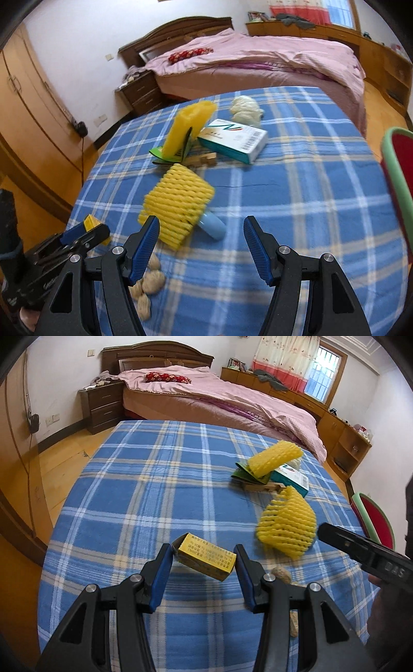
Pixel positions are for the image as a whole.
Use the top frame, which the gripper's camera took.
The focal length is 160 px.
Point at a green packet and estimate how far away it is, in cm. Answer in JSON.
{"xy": [158, 152], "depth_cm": 22.0}
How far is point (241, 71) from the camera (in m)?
0.77
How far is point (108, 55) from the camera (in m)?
1.25
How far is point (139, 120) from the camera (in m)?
0.40
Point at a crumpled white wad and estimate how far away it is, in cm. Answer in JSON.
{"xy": [245, 110], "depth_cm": 21.1}
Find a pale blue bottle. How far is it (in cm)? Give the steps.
Position in the image: (212, 227)
Edges: (206, 233), (218, 217)
Apparent size = √((218 - 206)² + (233 - 217)²) = 20 px
True size ≈ 1.8 cm
Depth = focal length × true size / apparent size = 160 × 1.8 / 20 = 14.4 cm
